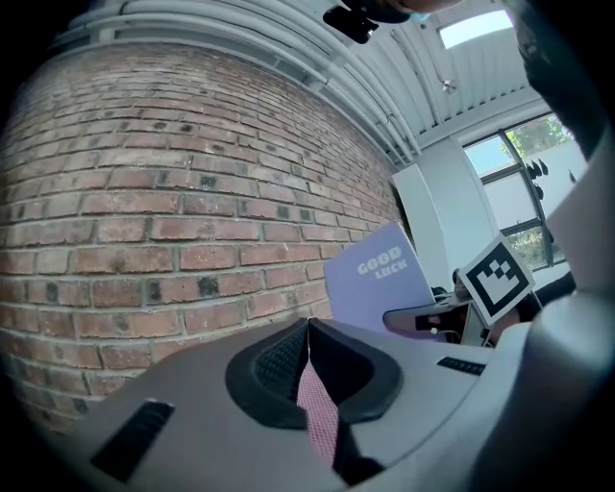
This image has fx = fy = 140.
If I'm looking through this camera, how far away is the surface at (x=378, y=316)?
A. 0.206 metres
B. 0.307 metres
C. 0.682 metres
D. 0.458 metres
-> A.
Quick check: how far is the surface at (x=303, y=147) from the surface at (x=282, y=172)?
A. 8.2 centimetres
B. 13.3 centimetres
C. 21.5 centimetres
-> C.
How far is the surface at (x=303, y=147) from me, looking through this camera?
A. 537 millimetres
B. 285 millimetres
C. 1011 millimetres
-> A.
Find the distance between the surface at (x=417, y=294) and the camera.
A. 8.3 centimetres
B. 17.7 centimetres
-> B.
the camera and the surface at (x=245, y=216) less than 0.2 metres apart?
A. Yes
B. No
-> B.
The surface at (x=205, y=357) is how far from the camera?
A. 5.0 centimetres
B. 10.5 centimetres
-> A.
